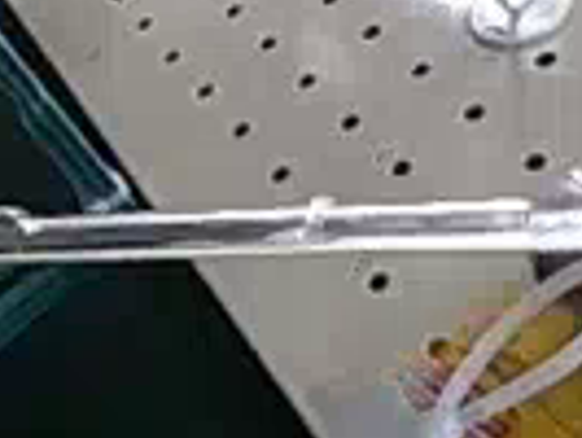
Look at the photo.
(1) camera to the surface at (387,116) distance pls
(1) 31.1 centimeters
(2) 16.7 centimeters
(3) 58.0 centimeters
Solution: (1) 31.1 centimeters
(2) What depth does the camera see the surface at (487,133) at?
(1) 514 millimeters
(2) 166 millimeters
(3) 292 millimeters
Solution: (3) 292 millimeters
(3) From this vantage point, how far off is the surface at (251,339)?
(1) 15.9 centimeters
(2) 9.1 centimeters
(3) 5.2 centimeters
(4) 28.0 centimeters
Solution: (4) 28.0 centimeters
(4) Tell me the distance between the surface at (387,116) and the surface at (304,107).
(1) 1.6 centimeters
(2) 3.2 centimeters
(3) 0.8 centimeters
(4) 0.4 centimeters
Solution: (2) 3.2 centimeters
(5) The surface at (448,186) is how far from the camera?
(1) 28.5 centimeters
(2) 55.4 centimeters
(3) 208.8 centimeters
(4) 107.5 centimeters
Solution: (1) 28.5 centimeters
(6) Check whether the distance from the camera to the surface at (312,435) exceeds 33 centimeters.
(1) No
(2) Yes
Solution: (1) No
